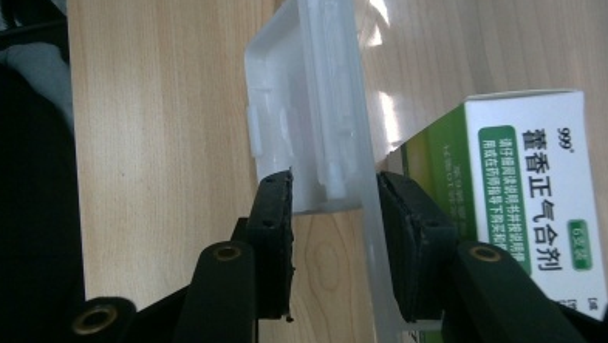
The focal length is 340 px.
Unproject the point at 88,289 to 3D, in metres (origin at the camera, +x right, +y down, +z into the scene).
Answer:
(-0.114, 0.063, 0.177)

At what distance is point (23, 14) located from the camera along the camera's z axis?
384 mm

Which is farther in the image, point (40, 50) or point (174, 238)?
point (40, 50)

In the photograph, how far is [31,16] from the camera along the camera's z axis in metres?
0.384

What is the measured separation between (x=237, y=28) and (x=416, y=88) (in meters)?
0.104

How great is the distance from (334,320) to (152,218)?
0.110 meters

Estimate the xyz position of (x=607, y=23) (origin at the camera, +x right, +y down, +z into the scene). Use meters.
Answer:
(0.159, -0.078, 0.176)

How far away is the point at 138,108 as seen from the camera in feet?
0.610

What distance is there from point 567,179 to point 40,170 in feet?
0.981

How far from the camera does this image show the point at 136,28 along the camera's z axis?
0.190 meters

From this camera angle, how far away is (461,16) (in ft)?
0.595

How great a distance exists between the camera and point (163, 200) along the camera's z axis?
18.0 cm

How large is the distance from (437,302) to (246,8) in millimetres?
178

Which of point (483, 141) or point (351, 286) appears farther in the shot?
point (351, 286)

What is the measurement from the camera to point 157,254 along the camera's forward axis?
177 mm

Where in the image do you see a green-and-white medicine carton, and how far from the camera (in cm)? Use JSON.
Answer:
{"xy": [520, 193], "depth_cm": 8.0}

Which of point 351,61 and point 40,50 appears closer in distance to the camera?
point 351,61

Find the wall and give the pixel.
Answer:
(370, 224)

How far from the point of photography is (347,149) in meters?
0.077
